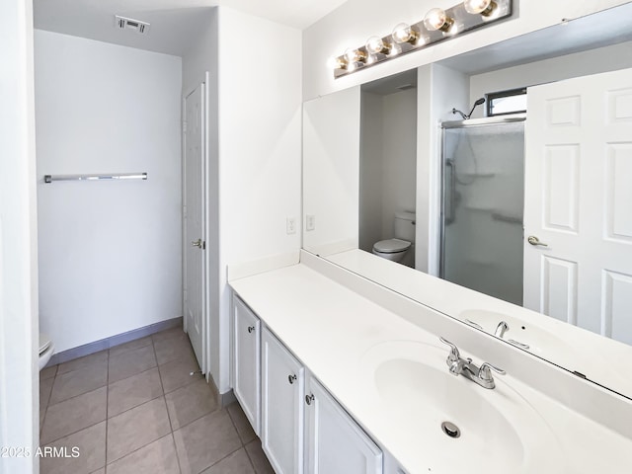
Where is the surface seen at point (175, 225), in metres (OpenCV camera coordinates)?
(-1.21, -0.10, 2.83)

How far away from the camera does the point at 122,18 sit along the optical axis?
1.95 m

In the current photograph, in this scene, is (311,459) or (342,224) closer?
(311,459)

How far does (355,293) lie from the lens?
1716 mm

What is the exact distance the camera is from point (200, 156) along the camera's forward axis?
6.90 ft

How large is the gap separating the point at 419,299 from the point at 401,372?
1.14ft

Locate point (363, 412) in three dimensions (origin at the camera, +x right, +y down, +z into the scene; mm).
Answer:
(130, 476, 895)

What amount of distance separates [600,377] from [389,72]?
134 cm

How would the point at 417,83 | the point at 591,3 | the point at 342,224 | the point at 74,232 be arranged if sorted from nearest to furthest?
1. the point at 591,3
2. the point at 417,83
3. the point at 342,224
4. the point at 74,232

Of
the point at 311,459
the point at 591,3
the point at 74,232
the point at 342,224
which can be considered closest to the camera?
the point at 591,3

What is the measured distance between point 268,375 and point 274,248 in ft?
2.73

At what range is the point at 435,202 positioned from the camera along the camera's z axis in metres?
1.34

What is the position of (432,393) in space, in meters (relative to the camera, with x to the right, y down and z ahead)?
(0.38, 0.52, 1.09)

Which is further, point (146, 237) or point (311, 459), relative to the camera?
point (146, 237)

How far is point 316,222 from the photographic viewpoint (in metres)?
2.11

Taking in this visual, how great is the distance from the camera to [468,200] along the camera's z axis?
4.07 ft

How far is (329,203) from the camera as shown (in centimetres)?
202

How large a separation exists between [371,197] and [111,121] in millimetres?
2060

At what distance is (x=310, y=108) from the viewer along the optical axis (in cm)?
205

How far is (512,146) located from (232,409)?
1972 millimetres

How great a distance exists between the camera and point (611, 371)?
0.88m

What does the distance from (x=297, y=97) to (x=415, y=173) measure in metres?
1.05

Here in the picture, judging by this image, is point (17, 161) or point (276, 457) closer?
point (17, 161)
